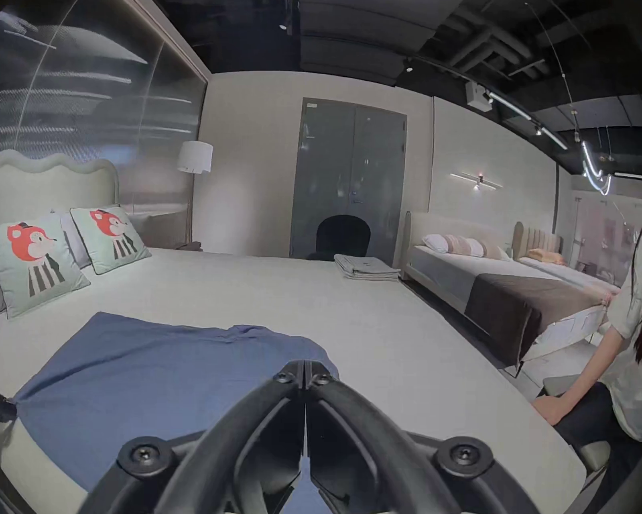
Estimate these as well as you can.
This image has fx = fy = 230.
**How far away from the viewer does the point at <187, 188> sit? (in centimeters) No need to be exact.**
253 centimeters

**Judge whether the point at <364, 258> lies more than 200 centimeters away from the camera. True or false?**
False

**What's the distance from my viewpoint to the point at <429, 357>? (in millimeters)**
500 millimeters

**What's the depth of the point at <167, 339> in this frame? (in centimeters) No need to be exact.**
44 centimeters

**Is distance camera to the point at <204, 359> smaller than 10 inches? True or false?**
False

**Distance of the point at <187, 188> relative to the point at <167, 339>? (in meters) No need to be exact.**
2.71 meters

